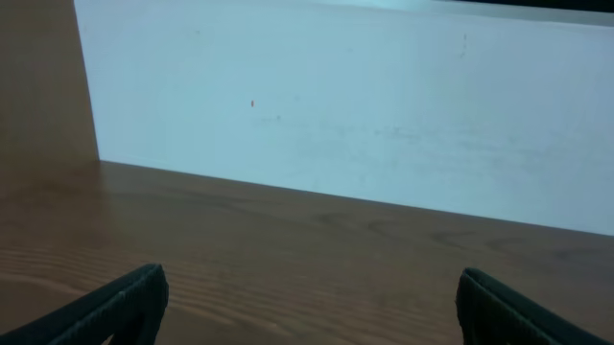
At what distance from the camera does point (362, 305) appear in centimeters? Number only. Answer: 37.3
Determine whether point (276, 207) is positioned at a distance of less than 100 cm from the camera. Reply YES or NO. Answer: YES.
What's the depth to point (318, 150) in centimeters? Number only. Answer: 60.2
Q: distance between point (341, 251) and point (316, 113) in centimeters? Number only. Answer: 25.4
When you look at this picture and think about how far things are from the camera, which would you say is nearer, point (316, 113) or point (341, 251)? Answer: point (341, 251)
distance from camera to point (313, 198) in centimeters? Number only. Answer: 61.4
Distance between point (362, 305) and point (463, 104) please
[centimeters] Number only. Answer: 37.6
